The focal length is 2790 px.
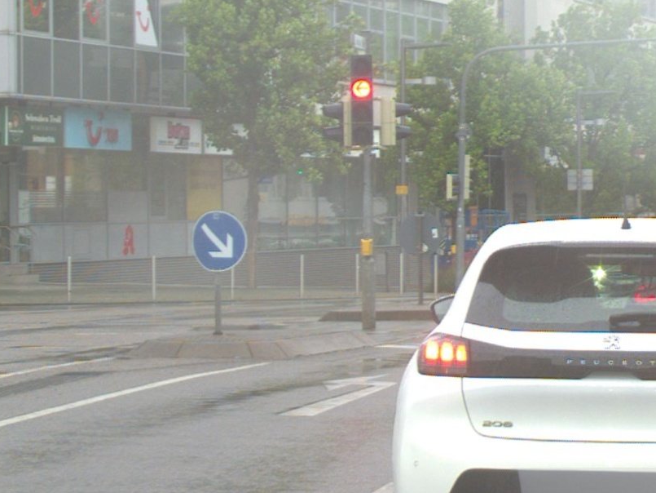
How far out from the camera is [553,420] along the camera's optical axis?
32.5 feet

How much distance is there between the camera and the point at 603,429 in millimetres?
9882

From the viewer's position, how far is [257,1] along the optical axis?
2703 inches

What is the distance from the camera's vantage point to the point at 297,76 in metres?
68.9

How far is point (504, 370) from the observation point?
32.8 ft

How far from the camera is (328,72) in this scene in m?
68.9

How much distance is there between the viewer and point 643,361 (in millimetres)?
9814

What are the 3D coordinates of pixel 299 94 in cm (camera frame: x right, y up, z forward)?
(-70, 372, 6873)

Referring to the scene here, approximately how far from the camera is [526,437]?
392 inches

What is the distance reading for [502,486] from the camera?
9.92 m
